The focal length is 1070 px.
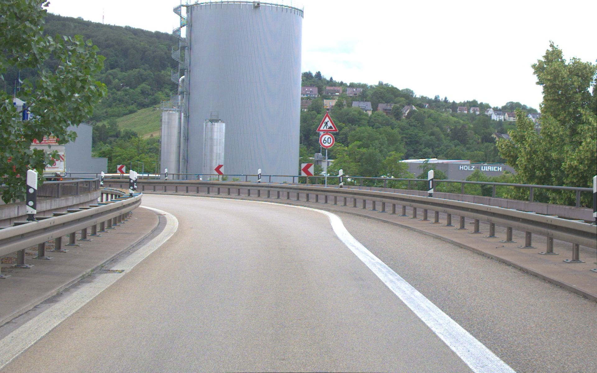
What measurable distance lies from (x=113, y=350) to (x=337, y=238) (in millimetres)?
14064

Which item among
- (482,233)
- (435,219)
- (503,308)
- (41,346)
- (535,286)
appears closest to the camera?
(41,346)

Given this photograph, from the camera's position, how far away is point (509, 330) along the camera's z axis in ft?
33.0

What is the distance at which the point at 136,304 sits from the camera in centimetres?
1162

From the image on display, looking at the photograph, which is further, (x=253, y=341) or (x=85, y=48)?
(x=85, y=48)

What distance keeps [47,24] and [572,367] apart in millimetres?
8267

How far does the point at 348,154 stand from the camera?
40738mm

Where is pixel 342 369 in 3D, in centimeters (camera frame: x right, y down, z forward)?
(35, 141, 809)

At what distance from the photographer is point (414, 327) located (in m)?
10.2

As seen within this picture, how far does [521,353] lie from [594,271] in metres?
6.39

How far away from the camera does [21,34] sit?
13.6 m

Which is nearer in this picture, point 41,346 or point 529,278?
point 41,346

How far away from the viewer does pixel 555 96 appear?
1205 inches

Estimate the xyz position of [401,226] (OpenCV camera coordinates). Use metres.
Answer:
(2.65, 1.09, 26.94)

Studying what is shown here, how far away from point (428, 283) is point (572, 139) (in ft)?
53.8

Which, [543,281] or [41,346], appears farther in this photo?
[543,281]

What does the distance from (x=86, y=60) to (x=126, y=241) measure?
647 centimetres

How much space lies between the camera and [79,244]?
18.2 metres

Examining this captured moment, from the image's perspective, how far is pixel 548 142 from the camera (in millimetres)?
30939

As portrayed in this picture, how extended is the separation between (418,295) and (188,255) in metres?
6.34

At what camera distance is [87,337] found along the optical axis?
9315 millimetres

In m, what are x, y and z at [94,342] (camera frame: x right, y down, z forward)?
(-1.72, 1.35, 9.07)

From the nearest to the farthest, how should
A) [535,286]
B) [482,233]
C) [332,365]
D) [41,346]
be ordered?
[332,365], [41,346], [535,286], [482,233]
